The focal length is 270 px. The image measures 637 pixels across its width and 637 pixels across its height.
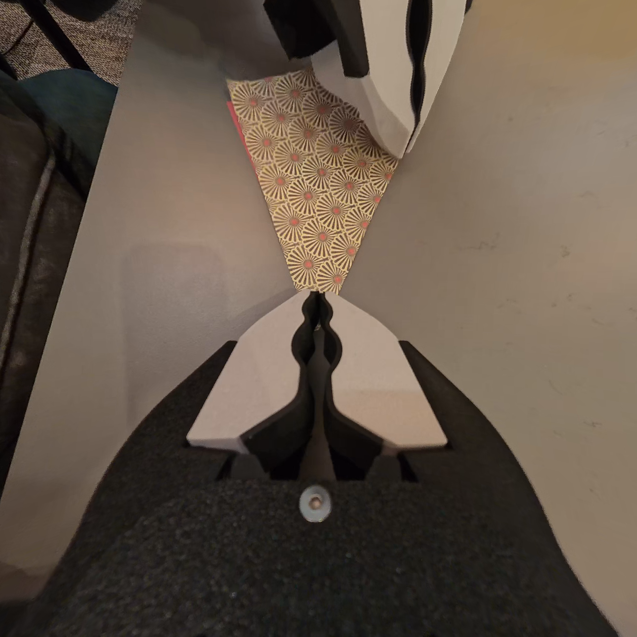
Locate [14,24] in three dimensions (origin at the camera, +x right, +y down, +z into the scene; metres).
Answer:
(-1.029, -0.996, 0.905)

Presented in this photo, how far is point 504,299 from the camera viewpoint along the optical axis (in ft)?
0.510

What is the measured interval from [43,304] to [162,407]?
0.162 meters

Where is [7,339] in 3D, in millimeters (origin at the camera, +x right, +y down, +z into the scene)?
(-179, 12, 154)

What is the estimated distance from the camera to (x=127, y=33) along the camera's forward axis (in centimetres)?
91.4

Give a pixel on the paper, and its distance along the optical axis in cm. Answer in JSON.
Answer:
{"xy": [320, 193], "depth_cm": 15.5}

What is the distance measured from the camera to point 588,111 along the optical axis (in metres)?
0.184

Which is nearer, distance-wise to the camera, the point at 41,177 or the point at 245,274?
the point at 245,274

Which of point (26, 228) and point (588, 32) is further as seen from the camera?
point (588, 32)

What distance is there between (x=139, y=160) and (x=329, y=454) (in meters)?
0.188

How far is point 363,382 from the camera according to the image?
7.9cm

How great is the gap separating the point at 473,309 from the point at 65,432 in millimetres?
215

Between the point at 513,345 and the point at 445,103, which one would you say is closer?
the point at 513,345

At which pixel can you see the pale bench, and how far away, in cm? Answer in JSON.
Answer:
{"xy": [500, 241], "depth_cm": 16.2}

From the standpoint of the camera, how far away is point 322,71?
5.60 inches

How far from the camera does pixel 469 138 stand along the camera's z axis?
6.76 inches

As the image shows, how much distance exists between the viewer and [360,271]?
0.493ft

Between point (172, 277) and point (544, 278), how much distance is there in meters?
0.213

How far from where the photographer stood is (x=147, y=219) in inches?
5.64
